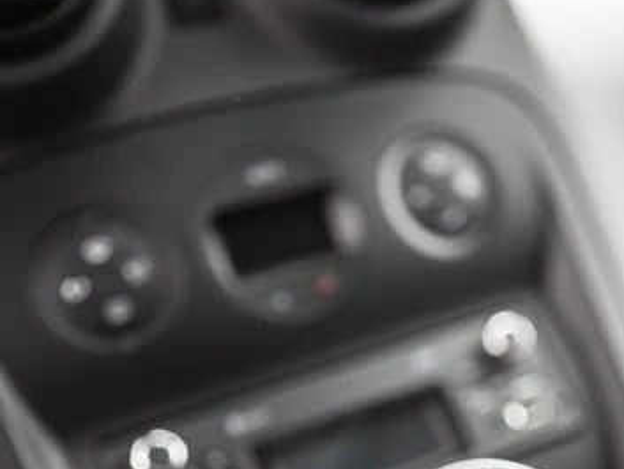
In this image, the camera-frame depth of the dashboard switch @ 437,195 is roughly 78.0 cm.
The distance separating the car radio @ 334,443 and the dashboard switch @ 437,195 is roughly 10.9 cm.
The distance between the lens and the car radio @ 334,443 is 75.2 cm.
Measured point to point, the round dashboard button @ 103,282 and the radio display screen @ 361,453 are 11.7 cm apart.
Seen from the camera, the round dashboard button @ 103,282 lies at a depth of 72.8 cm.
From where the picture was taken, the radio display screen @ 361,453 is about 75.5 cm away.
